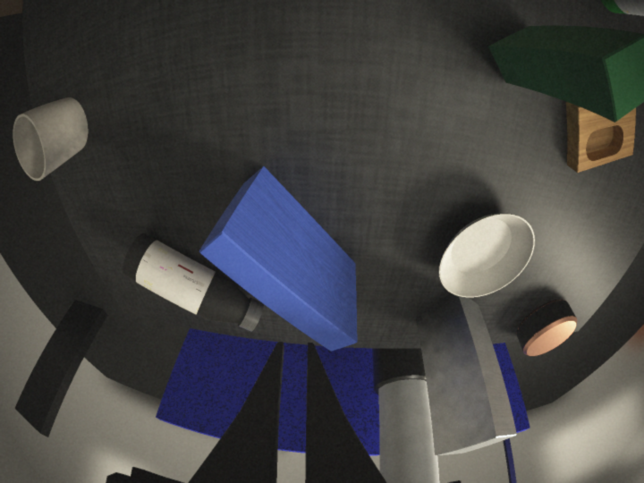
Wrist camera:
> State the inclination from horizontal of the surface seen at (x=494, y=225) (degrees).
About 0°
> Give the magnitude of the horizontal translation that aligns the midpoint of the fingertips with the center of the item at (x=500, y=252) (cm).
About 14 cm
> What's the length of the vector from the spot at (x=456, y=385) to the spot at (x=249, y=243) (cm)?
About 19 cm
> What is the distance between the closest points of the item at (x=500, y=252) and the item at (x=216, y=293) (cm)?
About 15 cm
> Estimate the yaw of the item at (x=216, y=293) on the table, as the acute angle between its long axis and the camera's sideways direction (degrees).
About 32°
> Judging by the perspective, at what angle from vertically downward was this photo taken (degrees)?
About 38°
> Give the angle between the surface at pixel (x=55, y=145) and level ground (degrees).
About 88°
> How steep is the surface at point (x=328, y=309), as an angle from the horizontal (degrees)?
About 90°
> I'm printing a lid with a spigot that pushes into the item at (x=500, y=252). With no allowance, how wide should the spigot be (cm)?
About 8 cm
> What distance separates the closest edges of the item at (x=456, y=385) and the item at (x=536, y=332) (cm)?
About 9 cm
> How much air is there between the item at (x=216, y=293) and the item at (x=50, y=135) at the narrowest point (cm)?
About 10 cm
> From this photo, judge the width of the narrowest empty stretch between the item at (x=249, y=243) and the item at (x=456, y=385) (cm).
About 10 cm
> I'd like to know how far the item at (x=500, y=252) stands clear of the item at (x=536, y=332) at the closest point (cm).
About 11 cm
